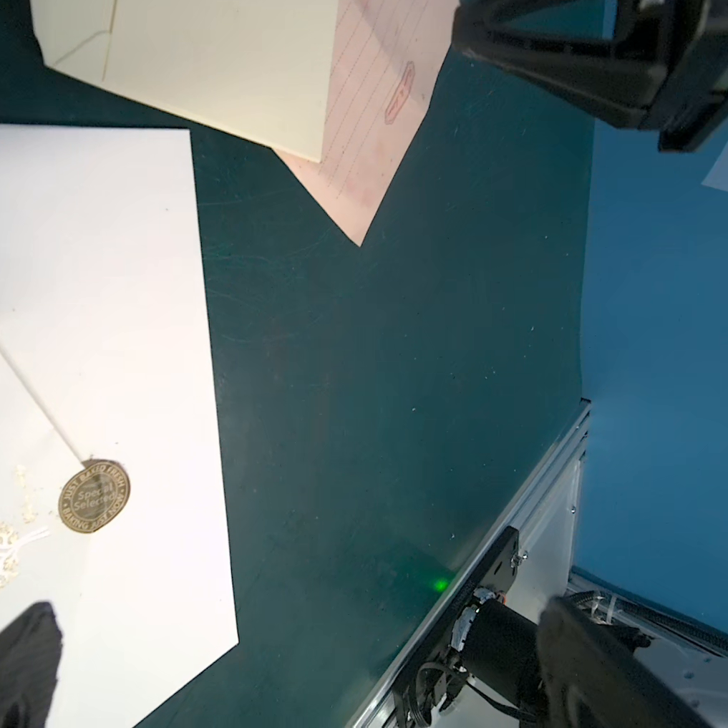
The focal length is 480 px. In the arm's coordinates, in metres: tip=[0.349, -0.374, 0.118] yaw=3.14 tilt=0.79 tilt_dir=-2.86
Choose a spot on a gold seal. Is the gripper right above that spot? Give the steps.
Gold seal: at (95, 493)
Going straight down, the gripper lands at: (96, 431)
Offset right in the picture ≈ -0.002 m
Offset up in the picture ≈ -0.021 m
Picture right, in the arm's axes = (cos(yaw), sin(yaw)) = (cos(3.14), sin(3.14)) = (-1.000, 0.002)
Picture up, in the arm's axes = (-sin(yaw), cos(yaw)) = (-0.002, -1.000)
Move = offset right × picture right + offset up × picture up = -0.002 × (-1.000, 0.002) + (-0.021) × (-0.002, -1.000) = (0.002, 0.021) m
Target = tip + move = (0.349, -0.374) + (0.002, 0.021) = (0.351, -0.353) m
Length of the move = √(0.002² + 0.021²) = 0.021 m
Lined up (within 0.02 m)? 0.021 ≥ 0.02, so no
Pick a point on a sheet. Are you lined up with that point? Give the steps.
Sheet: at (396, 7)
Going straight down, the gripper lands at: (96, 431)
Offset right in the picture ≈ 0.156 m
Offset up in the picture ≈ 0.152 m
Picture right, in the arm's axes = (cos(yaw), sin(yaw)) = (cos(3.14), sin(3.14)) = (-1.000, 0.002)
Picture up, in the arm's axes = (-sin(yaw), cos(yaw)) = (-0.002, -1.000)
Move = offset right × picture right + offset up × picture up = 0.156 × (-1.000, 0.002) + 0.152 × (-0.002, -1.000) = (-0.156, -0.152) m
Target = tip + move = (0.349, -0.374) + (-0.156, -0.152) = (0.193, -0.526) m
Length of the move = √((-0.156)² + (-0.152)²) = 0.218 m
Lined up (within 0.02 m)? 0.218 ≥ 0.02, so no
